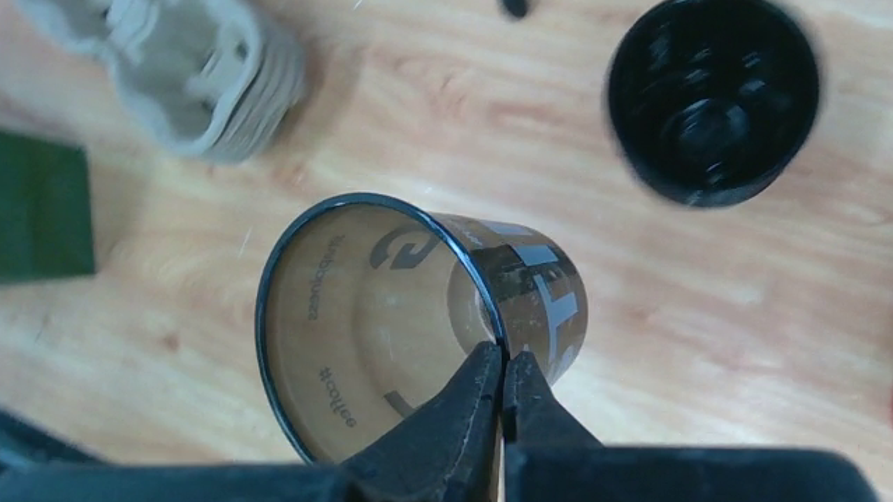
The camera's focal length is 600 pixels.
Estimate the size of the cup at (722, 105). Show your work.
True size ≈ 8.7 cm
Opposite edges: (638, 20), (784, 167)
Size in the image = √((784 - 638)² + (167 - 20)²) = 207 px
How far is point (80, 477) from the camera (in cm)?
3.4
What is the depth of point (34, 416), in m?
0.514
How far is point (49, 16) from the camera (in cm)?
40.5
